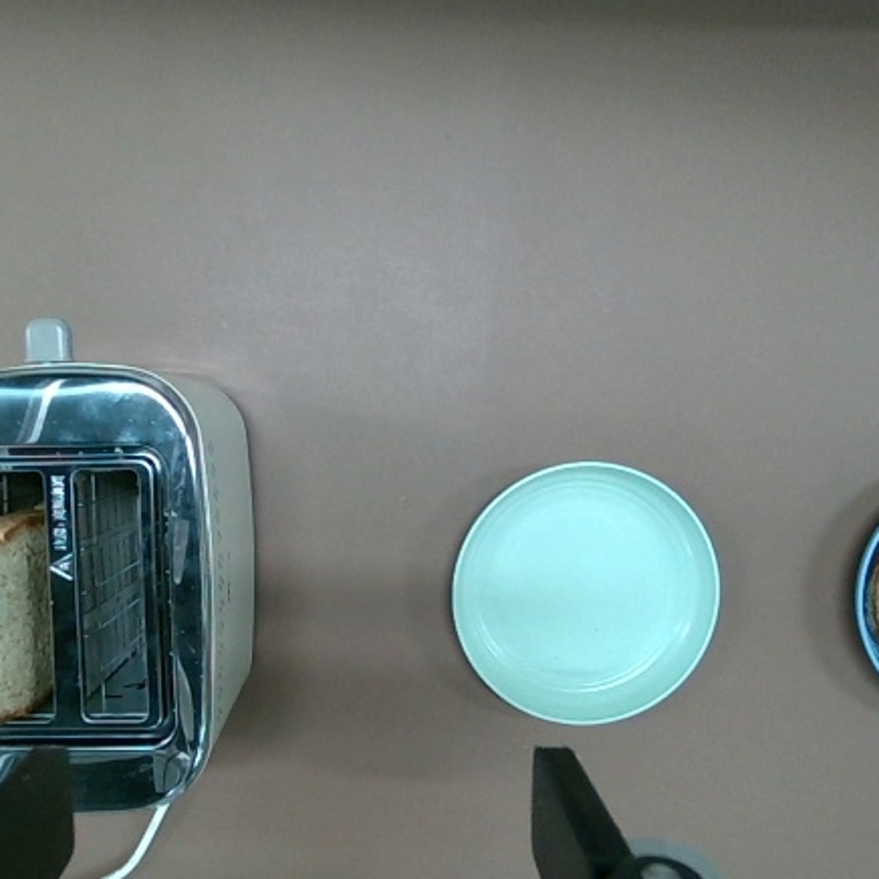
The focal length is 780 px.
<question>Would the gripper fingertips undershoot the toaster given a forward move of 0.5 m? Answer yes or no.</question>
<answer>No.</answer>
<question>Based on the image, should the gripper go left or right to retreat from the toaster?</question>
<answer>Right.</answer>
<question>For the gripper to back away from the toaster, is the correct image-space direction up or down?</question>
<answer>Down.</answer>
